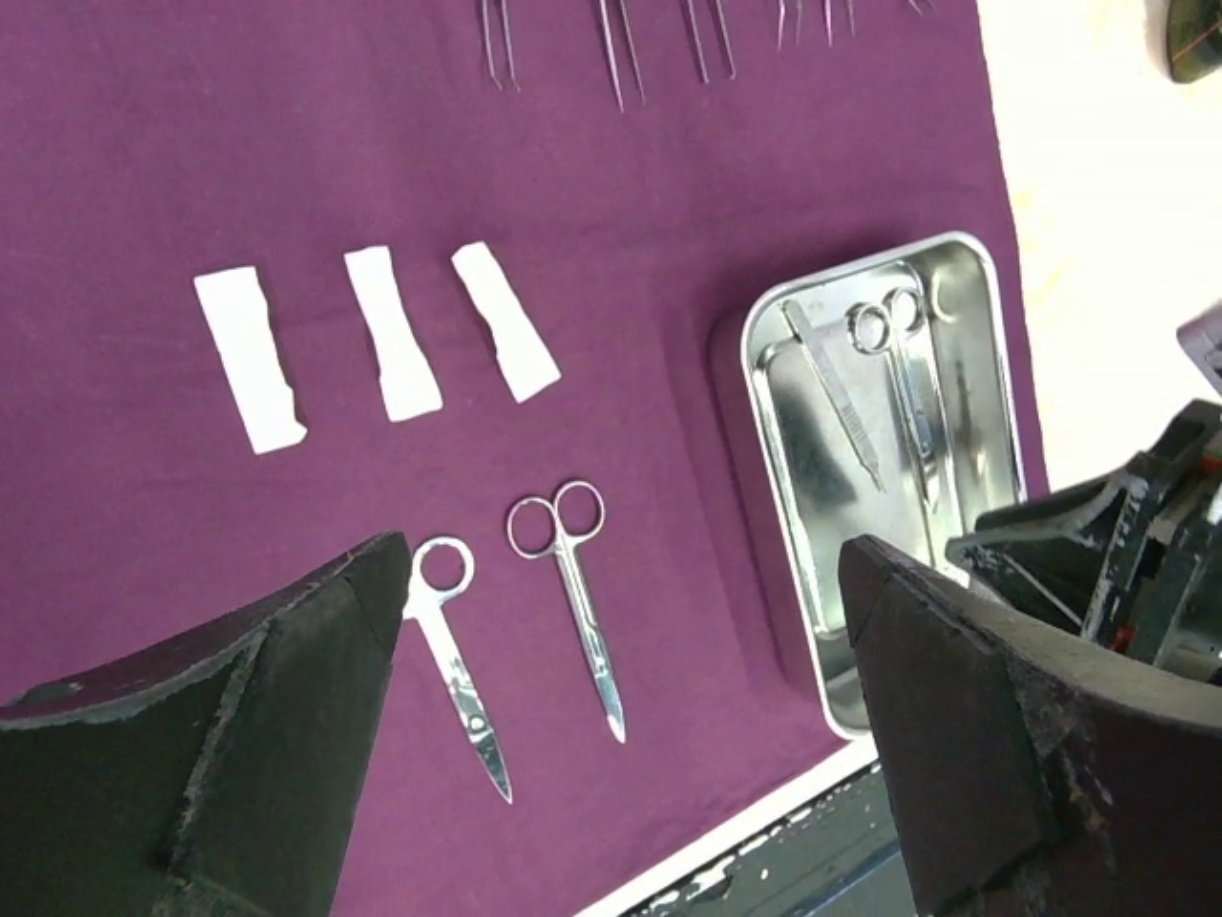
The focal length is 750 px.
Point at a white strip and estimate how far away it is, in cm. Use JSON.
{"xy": [409, 383], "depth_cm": 31.6}
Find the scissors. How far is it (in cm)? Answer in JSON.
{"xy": [562, 545], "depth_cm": 35.3}
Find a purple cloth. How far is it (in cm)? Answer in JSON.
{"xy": [184, 142], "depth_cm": 27.3}
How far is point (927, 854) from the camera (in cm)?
10.7
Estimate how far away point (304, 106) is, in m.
0.288
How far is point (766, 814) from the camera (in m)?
0.427
